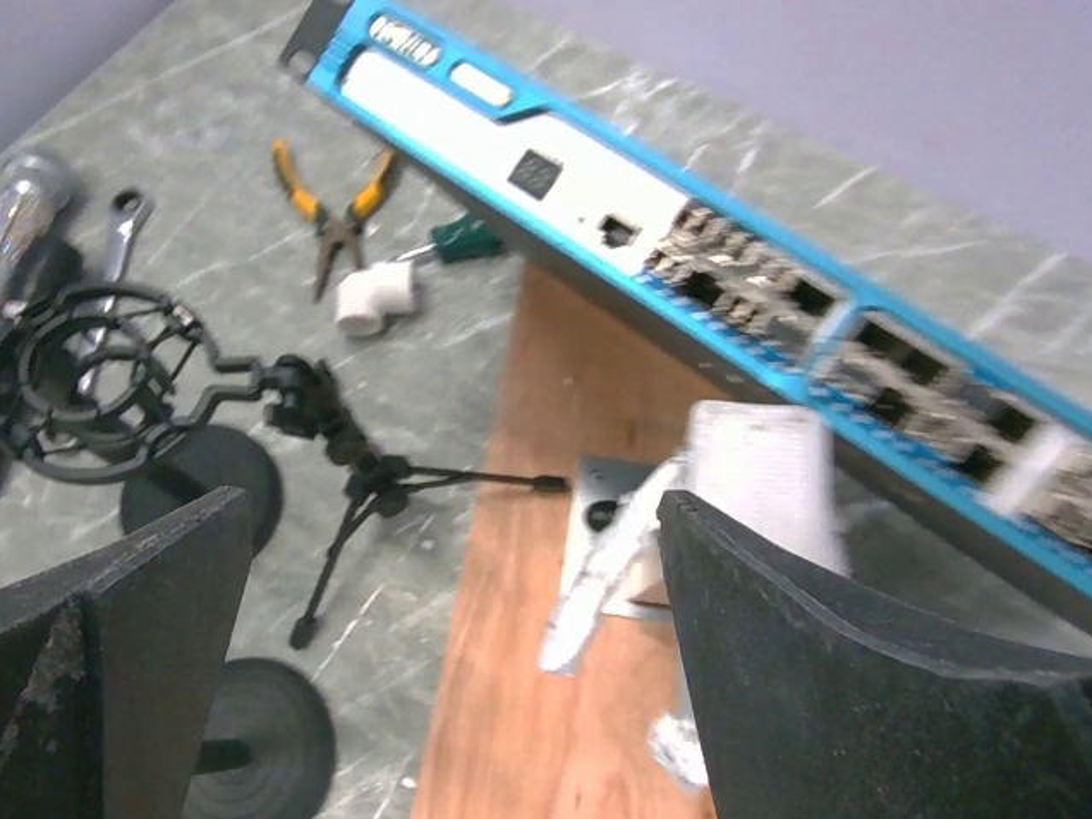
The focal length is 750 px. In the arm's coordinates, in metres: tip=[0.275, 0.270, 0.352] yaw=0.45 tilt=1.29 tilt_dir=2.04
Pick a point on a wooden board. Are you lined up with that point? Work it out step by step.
Wooden board: pixel (510, 689)
Going straight down, the gripper lands at: (510, 664)
Gap right in the picture ~ 0.001 m
Gap up in the picture ~ -0.014 m
Picture right, in the arm's axes = (cos(yaw), sin(yaw)) = (cos(0.45), sin(0.45)) = (0.900, 0.435)
Picture up, in the arm's axes = (-sin(yaw), cos(yaw)) = (-0.435, 0.900)
Move = gap right * picture right + gap up * picture up = 0.001 * (0.900, 0.435) + (-0.014) * (-0.435, 0.900) = (0.007, -0.012) m
Target = tip + move = (0.275, 0.270) + (0.007, -0.012) = (0.282, 0.258) m
Length of the move = sqrt(0.007**2 + (-0.012)**2) = 0.014 m
Lined up (within 0.02 m)? 0.014 < 0.02, so yes
